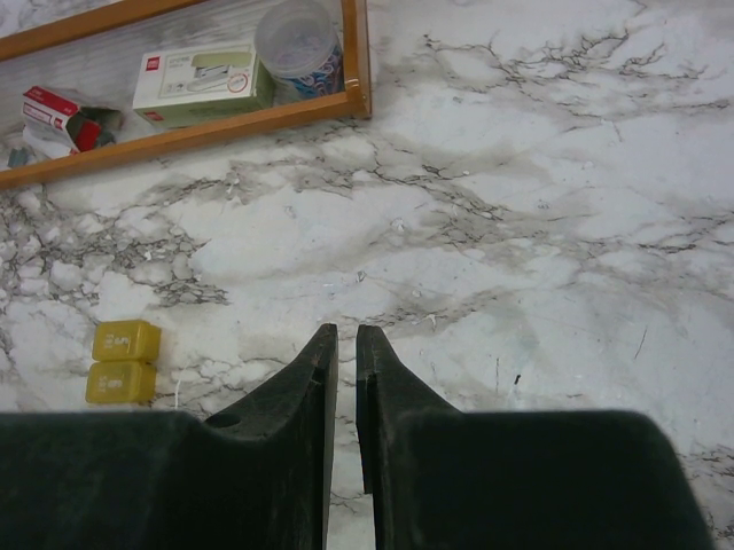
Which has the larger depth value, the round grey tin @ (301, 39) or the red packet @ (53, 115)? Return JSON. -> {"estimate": "red packet"}
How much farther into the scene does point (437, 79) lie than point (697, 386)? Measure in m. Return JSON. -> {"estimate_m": 0.102}
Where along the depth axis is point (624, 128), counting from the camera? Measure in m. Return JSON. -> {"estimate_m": 0.298}
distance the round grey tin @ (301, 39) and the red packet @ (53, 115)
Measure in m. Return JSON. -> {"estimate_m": 0.229}
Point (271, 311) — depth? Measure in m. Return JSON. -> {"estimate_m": 0.325}
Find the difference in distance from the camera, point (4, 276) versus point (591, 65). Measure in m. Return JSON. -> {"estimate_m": 0.085}
